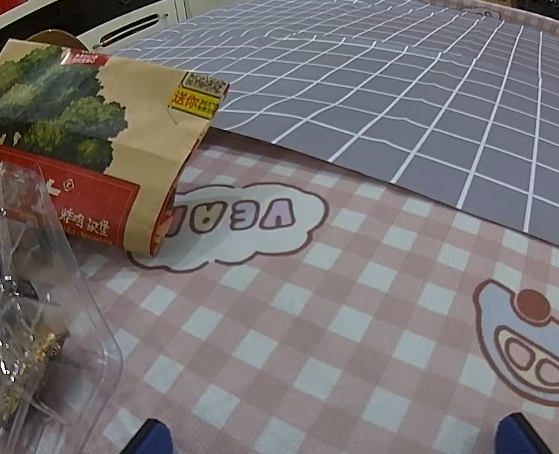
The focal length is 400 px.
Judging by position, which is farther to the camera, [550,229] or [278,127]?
[278,127]

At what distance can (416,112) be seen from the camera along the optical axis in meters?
0.249

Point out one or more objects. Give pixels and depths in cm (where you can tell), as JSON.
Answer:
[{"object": "counter", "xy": [393, 394], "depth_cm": 11.2}, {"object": "paper bag", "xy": [85, 137], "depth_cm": 16.7}, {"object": "clear plastic tray", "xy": [20, 330]}]

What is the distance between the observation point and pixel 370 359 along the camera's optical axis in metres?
0.122

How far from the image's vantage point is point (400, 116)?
245mm

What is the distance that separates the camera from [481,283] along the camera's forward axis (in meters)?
0.140

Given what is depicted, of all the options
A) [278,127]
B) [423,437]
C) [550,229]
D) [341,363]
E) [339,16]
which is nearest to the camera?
[423,437]

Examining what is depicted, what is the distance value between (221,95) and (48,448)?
0.545 feet

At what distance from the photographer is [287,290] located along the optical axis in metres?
0.149

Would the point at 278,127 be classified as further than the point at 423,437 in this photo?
Yes

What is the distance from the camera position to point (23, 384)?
0.116m

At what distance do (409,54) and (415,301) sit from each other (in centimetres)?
30.2

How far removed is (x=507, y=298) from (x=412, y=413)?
0.206ft

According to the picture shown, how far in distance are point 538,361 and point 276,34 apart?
436 mm

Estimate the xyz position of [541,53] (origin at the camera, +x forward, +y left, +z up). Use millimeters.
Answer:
(393, -317, 245)

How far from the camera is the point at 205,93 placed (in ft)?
0.598

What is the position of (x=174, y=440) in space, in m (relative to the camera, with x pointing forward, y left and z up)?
(0.109, 0.035, -0.065)

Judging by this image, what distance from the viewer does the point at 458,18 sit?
0.511 m
